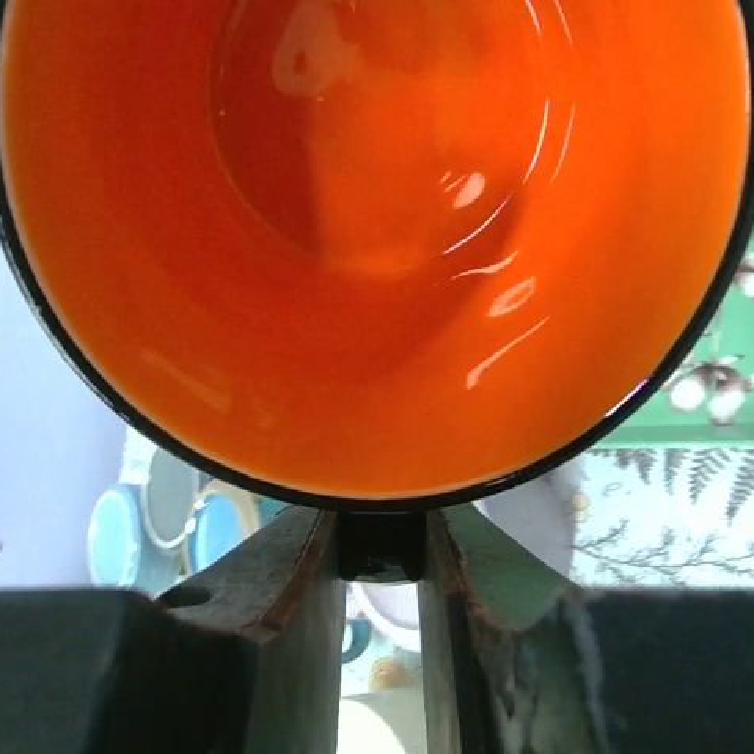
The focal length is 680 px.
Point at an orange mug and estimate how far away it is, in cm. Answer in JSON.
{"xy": [373, 212], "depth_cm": 13.8}
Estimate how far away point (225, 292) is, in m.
0.120
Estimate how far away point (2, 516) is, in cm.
75.8
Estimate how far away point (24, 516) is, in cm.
77.4
